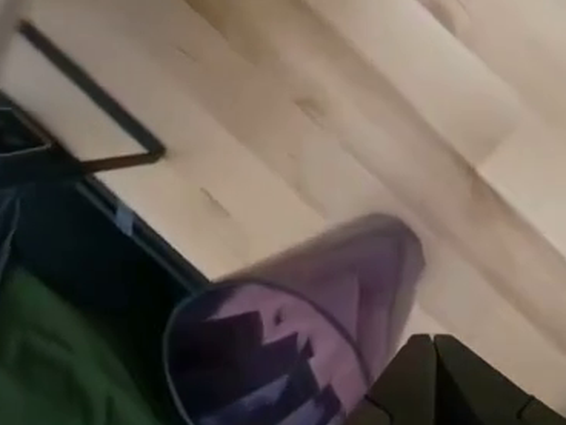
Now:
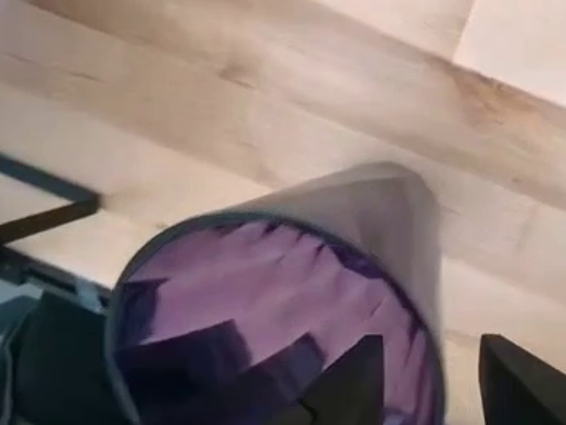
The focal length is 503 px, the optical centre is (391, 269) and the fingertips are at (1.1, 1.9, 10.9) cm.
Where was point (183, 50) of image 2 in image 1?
[273, 71]
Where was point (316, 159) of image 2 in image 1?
[343, 192]
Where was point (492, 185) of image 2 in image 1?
[469, 268]
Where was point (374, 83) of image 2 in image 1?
[409, 157]
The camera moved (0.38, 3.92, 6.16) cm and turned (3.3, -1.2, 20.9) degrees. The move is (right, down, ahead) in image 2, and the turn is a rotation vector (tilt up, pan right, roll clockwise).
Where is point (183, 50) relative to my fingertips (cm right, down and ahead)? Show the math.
Match in image 1: (273, 71)
Lens distortion: small
Without the rotation = (273, 71) rotated by (-3.3, 1.2, -20.9) degrees = (230, 156)
Shift in y = 156 - 50 = 106 px
Pixels from centre = 156 - 269 = -113 px
Depth = (focal length * move down - pixels from centre * move ahead) / shift = (503 * 3.92 - (-113) * 6.16) / 106 = (1971.76 - (-696.08)) / 106 = 2667.84 / 106 = 25.2 cm
Right of the camera ≈ -10.5 cm
Down from the camera ≈ -11.1 cm
Offset = (right, down, depth) - fingertips = (-10.5, -11.1, 25.2) - (1.1, 1.9, 10.9) = (-11.6, -13.0, 14.3) cm
If I closed now, would that point be between the fingertips? no
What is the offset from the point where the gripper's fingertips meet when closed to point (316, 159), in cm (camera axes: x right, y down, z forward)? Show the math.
Match in image 1: (343, 192)
Lens distortion: small
Without the rotation = (343, 192) rotated by (-3.3, 1.2, -20.9) degrees = (335, 241)
Shift in y = 241 - 159 = 82 px
Pixels from centre = 241 - 269 = -28 px
Depth = (focal length * move down - pixels from centre * move ahead) / shift = (503 * 3.92 - (-28) * 6.16) / 82 = (1971.76 - (-172.48)) / 82 = 2144.24 / 82 = 26.1 cm
Right of the camera = (x - centre x) * depth / focal length = (316 - 391) * 26.1 / 503 = -3.9 cm
Down from the camera = (y - centre y) * depth / focal length = (159 - 269) * 26.1 / 503 = -5.7 cm
Offset = (right, down, depth) - fingertips = (-3.9, -5.7, 26.1) - (1.1, 1.9, 10.9) = (-5.0, -7.6, 15.2) cm
If I closed now, would that point be between the fingertips? no
